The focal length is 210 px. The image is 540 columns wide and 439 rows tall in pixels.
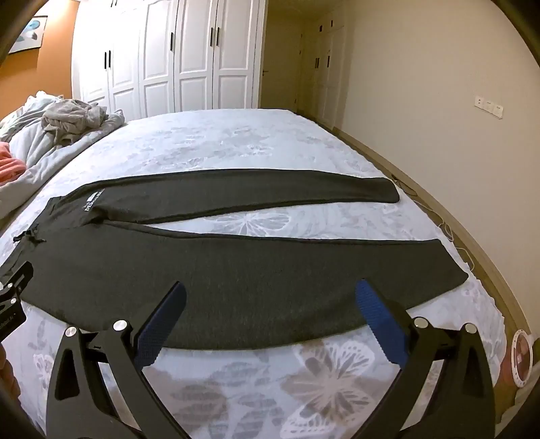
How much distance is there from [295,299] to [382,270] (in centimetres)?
13.6

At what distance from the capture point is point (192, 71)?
62.93 inches

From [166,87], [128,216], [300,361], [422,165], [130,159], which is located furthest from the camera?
[166,87]

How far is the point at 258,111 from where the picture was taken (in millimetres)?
1274

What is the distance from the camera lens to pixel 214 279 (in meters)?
0.238

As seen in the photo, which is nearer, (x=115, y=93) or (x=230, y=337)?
(x=230, y=337)

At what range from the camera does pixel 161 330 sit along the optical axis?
0.249 ft

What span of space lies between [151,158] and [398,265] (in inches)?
27.02

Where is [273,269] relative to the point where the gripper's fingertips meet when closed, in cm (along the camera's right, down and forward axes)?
(0.3, 2.6, 12.7)

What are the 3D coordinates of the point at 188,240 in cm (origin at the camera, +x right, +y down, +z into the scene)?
(-11.7, 3.1, 28.6)

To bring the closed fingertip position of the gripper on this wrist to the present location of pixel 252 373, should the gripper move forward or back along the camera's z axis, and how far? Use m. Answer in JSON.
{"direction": "forward", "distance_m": 0.025}

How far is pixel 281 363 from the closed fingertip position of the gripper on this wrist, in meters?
0.107

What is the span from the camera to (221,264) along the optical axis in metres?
0.257

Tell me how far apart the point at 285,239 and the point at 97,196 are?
449mm

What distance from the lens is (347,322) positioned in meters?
0.198

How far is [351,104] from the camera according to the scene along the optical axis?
2312 mm

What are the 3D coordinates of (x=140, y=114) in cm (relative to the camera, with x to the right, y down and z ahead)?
(-141.3, -115.1, 174.7)

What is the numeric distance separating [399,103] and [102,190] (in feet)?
7.583

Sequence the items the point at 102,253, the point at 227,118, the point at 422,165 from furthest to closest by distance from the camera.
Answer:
the point at 422,165 → the point at 227,118 → the point at 102,253

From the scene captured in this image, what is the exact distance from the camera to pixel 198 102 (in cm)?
182.3

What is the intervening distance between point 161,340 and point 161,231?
0.250 m

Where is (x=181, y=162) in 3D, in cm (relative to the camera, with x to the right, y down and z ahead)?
(-24.6, -15.8, 52.6)

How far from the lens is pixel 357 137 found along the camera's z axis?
2340 mm

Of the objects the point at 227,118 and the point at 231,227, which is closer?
the point at 231,227

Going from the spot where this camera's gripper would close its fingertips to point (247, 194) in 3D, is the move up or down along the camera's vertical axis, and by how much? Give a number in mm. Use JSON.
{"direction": "up", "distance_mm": 85}

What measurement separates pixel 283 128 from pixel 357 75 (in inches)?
82.99

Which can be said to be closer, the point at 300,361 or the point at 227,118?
the point at 300,361
